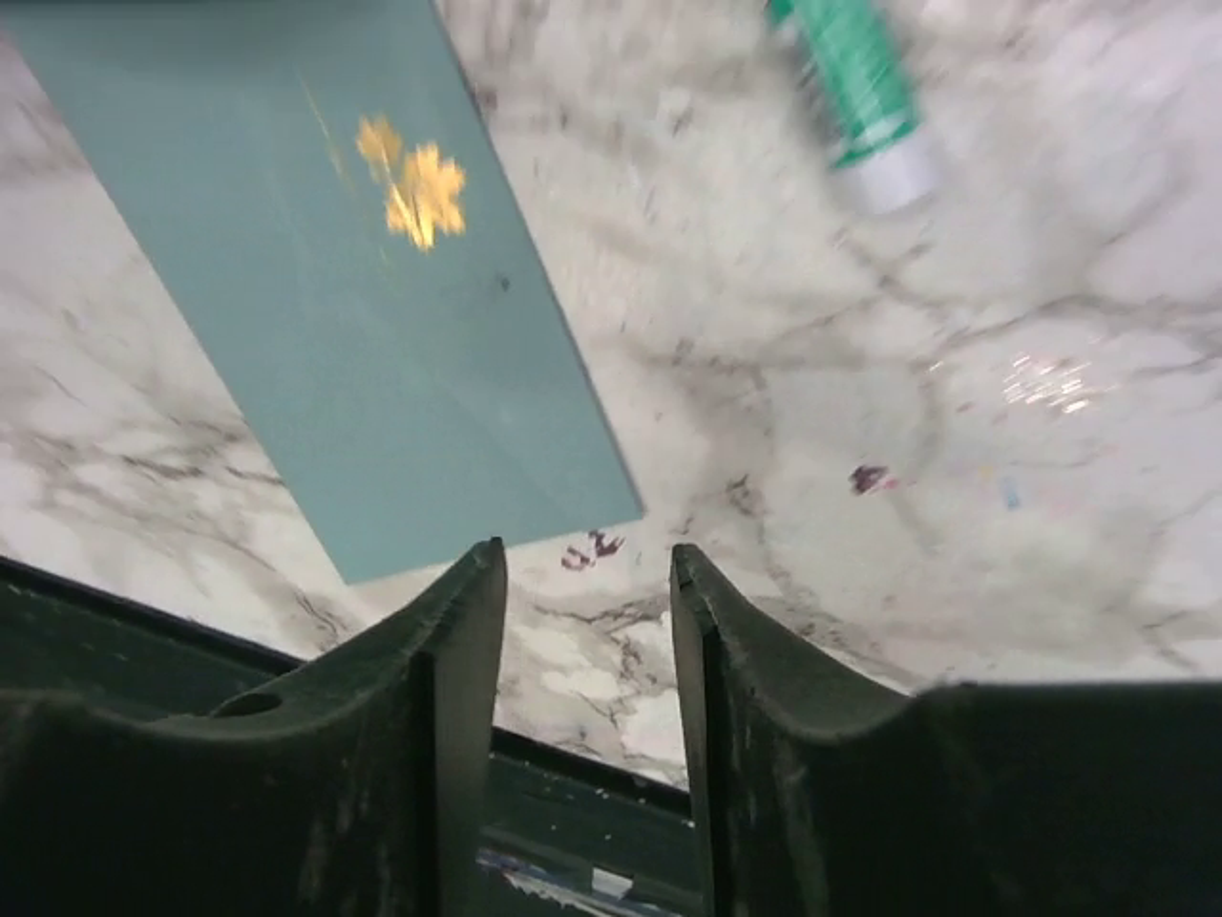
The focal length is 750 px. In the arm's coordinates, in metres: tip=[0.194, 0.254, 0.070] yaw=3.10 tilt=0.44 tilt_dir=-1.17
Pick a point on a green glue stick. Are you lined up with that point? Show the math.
Green glue stick: pixel (881, 148)
Where the gripper would land: (645, 424)
Error right in the image ≈ 0.052 m
Error up in the image ≈ 0.073 m
Image right, in the arm's axes = (cos(yaw), sin(yaw)) = (cos(3.10), sin(3.10)) = (-0.999, 0.042)
Image up, in the arm's axes = (-sin(yaw), cos(yaw)) = (-0.042, -0.999)
Move = error right * image right + error up * image up = 0.052 * (-0.999, 0.042) + 0.073 * (-0.042, -0.999) = (-0.055, -0.071) m
Goal = tip + move = (0.194, 0.254) + (-0.055, -0.071) = (0.139, 0.183) m
Length of the move = sqrt((-0.055)^2 + (-0.071)^2) = 0.090 m
Lined up (within 0.02 m)? 0.090 >= 0.02, so no
